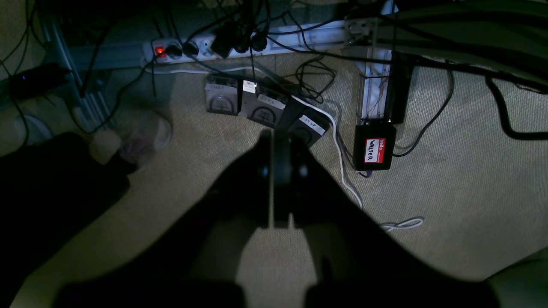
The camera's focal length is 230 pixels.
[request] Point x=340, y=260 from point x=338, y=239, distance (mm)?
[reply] Roughly 6 mm in a straight line.
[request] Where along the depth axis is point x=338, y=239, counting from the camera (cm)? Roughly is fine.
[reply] I'd estimate 7 cm.
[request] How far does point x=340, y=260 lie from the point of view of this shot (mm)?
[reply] Somewhere near 65 mm.
